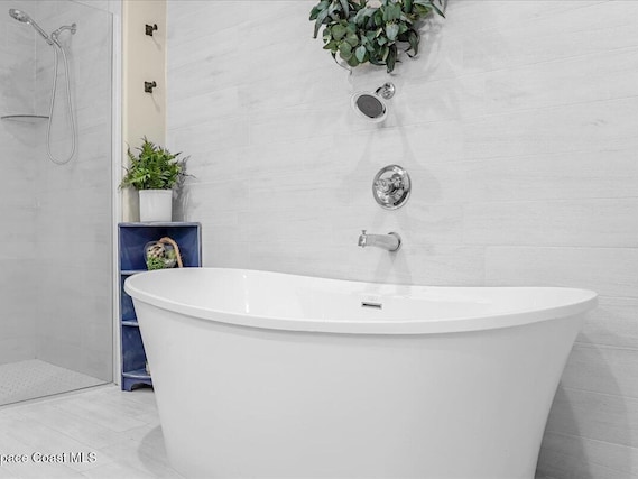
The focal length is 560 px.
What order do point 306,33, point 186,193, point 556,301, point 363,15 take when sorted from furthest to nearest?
1. point 186,193
2. point 306,33
3. point 363,15
4. point 556,301

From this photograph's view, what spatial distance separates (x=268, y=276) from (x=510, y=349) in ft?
4.38

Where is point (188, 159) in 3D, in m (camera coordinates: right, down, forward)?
(-0.73, -0.44, 3.13)

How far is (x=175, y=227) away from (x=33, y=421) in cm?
122

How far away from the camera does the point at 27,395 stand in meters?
2.64

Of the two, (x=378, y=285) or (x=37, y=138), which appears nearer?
(x=378, y=285)

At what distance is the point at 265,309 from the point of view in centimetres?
251

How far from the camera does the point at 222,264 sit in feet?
9.72

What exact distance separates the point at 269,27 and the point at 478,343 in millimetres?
1989

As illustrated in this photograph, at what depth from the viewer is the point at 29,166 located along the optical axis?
266 cm

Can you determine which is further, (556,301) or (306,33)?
(306,33)

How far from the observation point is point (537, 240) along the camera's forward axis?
77.2 inches

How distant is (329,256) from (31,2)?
1.87m

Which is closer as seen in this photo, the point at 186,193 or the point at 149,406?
the point at 149,406

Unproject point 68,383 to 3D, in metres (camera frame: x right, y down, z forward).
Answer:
(-1.26, 0.73, 2.82)

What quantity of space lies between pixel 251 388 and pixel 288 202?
1.25m

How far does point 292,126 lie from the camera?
8.75 feet

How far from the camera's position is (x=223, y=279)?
2620 millimetres

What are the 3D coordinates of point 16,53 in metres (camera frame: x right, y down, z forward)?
(-1.42, -0.88, 2.61)

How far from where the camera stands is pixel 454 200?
84.9 inches

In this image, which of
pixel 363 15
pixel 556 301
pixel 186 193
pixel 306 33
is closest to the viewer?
pixel 556 301

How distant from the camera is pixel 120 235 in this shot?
2.91 meters

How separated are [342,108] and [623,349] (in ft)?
4.71
